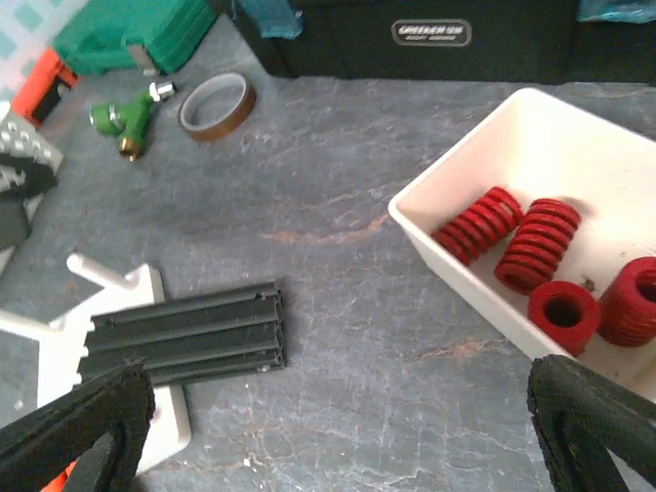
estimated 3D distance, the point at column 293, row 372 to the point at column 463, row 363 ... 111 millimeters
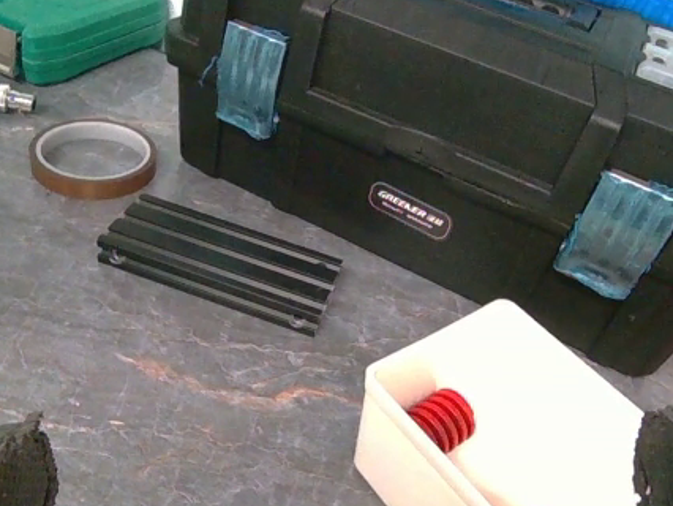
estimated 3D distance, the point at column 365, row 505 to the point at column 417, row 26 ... 266 millimeters
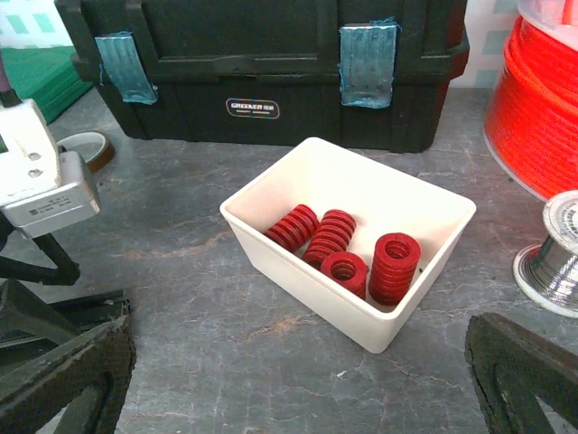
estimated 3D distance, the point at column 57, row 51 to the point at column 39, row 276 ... 504 millimeters
